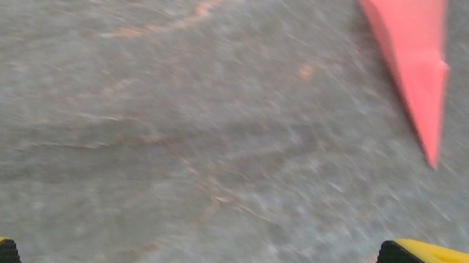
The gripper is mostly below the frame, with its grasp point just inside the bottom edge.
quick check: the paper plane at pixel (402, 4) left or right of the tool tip Right.
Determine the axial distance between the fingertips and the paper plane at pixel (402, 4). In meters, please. 0.357 m.
